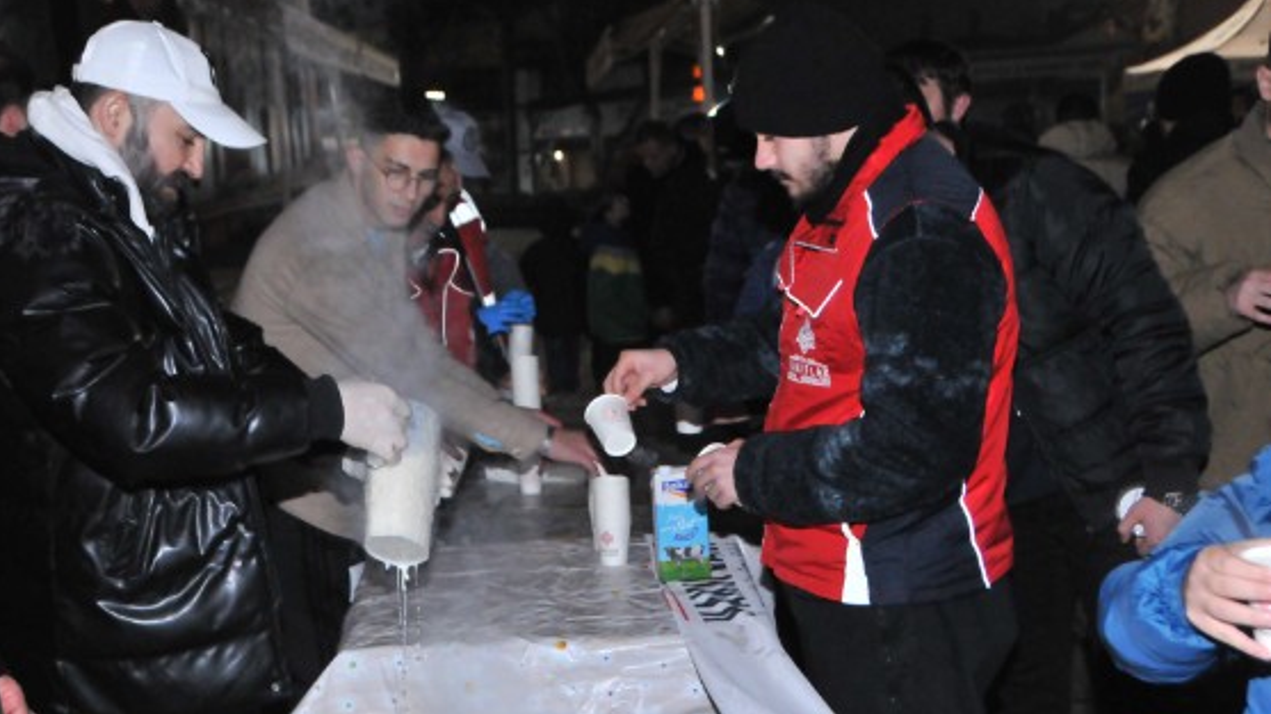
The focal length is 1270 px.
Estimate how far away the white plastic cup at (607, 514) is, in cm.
298.6
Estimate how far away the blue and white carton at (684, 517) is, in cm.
293.2
